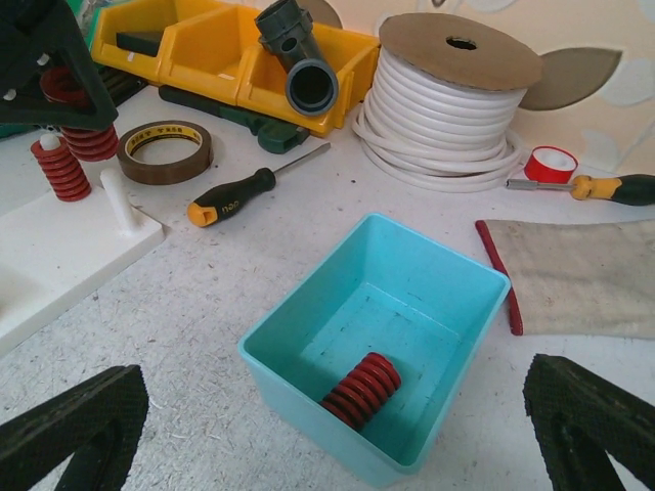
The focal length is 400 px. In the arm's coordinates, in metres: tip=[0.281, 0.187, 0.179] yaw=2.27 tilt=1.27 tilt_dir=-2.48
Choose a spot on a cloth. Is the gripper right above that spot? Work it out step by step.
Cloth: pixel (583, 276)
Spot straight below the gripper: below the picture
Error right in the picture ≈ 0.230 m
Error up in the picture ≈ 0.177 m
Picture right, in the arm's axes = (cos(yaw), sin(yaw)) = (cos(2.27), sin(2.27)) = (-0.644, 0.765)
Picture up, in the arm's axes = (-sin(yaw), cos(yaw)) = (-0.765, -0.644)
Move = error right * picture right + error up * picture up = 0.230 * (-0.644, 0.765) + 0.177 * (-0.765, -0.644) = (-0.284, 0.062) m
Goal = tip + move = (0.281, 0.187) + (-0.284, 0.062) = (-0.003, 0.249) m
Length of the move = sqrt((-0.284)^2 + 0.062^2) = 0.291 m
Lined up (within 0.02 m)? 0.291 >= 0.02, so no
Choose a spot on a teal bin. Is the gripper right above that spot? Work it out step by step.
Teal bin: pixel (307, 307)
Spot straight below the gripper: below the picture
Error right in the picture ≈ -0.004 m
Error up in the picture ≈ 0.113 m
Picture right, in the arm's axes = (cos(yaw), sin(yaw)) = (cos(2.27), sin(2.27)) = (-0.644, 0.765)
Picture up, in the arm's axes = (-sin(yaw), cos(yaw)) = (-0.765, -0.644)
Move = error right * picture right + error up * picture up = -0.004 * (-0.644, 0.765) + 0.113 * (-0.765, -0.644) = (-0.084, -0.076) m
Goal = tip + move = (0.281, 0.187) + (-0.084, -0.076) = (0.197, 0.111) m
Length of the move = sqrt((-0.084)^2 + (-0.076)^2) = 0.113 m
Lined up (within 0.02 m)? 0.113 >= 0.02, so no
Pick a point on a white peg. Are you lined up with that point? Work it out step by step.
White peg: pixel (120, 199)
Spot straight below the gripper: below the picture
Error right in the picture ≈ -0.157 m
Error up in the picture ≈ 0.203 m
Picture right, in the arm's axes = (cos(yaw), sin(yaw)) = (cos(2.27), sin(2.27)) = (-0.644, 0.765)
Picture up, in the arm's axes = (-sin(yaw), cos(yaw)) = (-0.765, -0.644)
Move = error right * picture right + error up * picture up = -0.157 * (-0.644, 0.765) + 0.203 * (-0.765, -0.644) = (-0.054, -0.251) m
Goal = tip + move = (0.281, 0.187) + (-0.054, -0.251) = (0.227, -0.064) m
Length of the move = sqrt((-0.054)^2 + (-0.251)^2) = 0.257 m
Lined up (within 0.02 m)? 0.257 >= 0.02, so no
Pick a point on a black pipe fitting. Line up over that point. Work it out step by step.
Black pipe fitting: pixel (302, 61)
Spot straight below the gripper: below the picture
Error right in the picture ≈ -0.023 m
Error up in the picture ≈ 0.387 m
Picture right, in the arm's axes = (cos(yaw), sin(yaw)) = (cos(2.27), sin(2.27)) = (-0.644, 0.765)
Picture up, in the arm's axes = (-sin(yaw), cos(yaw)) = (-0.765, -0.644)
Move = error right * picture right + error up * picture up = -0.023 * (-0.644, 0.765) + 0.387 * (-0.765, -0.644) = (-0.281, -0.267) m
Goal = tip + move = (0.281, 0.187) + (-0.281, -0.267) = (0.000, -0.080) m
Length of the move = sqrt((-0.281)^2 + (-0.267)^2) = 0.388 m
Already lined up (within 0.02 m)? 0.388 >= 0.02, so no
